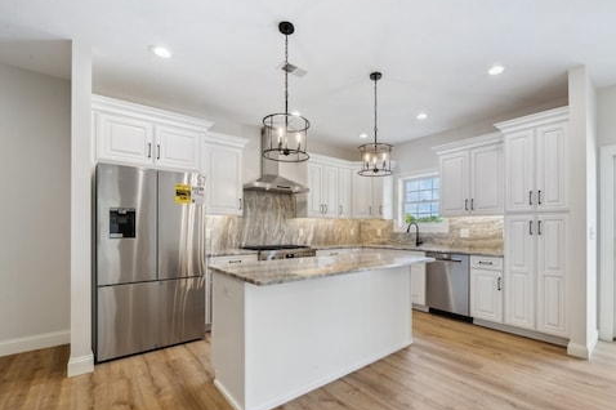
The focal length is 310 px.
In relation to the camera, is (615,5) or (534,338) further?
(534,338)

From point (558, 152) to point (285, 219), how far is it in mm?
3708

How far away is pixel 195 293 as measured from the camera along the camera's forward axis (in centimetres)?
338

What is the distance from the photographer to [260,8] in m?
2.29

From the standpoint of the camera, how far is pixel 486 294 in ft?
11.9

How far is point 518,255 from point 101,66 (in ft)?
15.9

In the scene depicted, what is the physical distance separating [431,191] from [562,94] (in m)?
2.14

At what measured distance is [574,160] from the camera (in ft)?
9.43

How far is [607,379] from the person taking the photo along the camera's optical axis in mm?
2246

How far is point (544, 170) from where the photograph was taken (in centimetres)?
322

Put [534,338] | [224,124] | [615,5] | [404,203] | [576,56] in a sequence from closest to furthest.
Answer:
[615,5], [576,56], [534,338], [224,124], [404,203]

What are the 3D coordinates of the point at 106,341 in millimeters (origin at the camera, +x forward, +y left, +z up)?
(2848, 1803, -1242)

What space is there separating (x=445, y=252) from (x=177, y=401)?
3.46m

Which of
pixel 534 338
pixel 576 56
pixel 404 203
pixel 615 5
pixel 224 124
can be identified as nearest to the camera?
pixel 615 5

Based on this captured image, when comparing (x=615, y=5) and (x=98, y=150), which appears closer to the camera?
(x=615, y=5)

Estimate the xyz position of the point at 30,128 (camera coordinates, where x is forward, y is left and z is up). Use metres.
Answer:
(3.36, 2.75, 0.74)

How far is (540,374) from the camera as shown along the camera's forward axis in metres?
2.38

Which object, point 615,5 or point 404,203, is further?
point 404,203

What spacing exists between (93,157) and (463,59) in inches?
141

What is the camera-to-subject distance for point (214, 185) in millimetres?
4101

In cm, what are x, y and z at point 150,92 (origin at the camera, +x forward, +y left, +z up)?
(382, 180, 128)

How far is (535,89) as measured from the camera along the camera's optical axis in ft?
11.0

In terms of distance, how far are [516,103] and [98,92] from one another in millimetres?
4959
